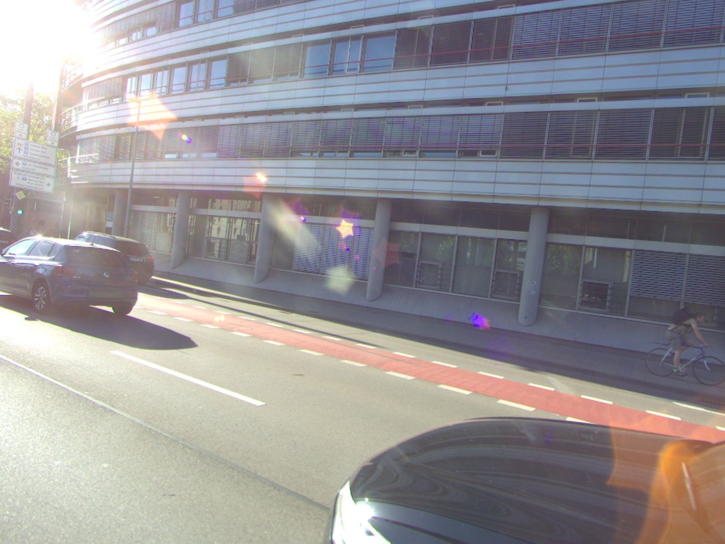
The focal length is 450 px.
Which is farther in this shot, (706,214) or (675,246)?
(675,246)

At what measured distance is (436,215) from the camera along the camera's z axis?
57.3 ft

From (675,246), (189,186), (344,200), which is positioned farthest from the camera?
(189,186)

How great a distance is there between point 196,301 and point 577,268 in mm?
13169

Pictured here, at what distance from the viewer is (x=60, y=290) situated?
29.0ft

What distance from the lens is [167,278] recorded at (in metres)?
22.6

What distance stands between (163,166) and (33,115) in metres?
30.7

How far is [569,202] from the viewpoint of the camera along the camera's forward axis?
14.1 metres

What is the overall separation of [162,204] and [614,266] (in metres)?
23.1

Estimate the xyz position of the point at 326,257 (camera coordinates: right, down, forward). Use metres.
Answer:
(-1.54, -0.62, 19.66)

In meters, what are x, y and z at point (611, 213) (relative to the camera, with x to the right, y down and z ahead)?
(8.27, -1.87, 14.41)

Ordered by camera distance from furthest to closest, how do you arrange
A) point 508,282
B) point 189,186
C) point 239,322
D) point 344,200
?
point 189,186
point 344,200
point 508,282
point 239,322

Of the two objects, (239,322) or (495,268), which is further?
(495,268)

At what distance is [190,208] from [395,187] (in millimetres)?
12633

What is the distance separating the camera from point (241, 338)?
370 inches

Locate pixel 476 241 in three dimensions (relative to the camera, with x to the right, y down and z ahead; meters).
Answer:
(4.35, -1.12, 16.88)

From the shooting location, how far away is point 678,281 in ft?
43.9

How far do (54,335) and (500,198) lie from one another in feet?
42.0

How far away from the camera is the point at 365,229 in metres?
18.7

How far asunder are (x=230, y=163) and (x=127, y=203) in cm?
1029

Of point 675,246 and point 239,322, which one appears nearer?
point 239,322

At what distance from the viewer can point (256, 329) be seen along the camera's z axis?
36.0ft

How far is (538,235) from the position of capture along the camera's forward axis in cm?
1480
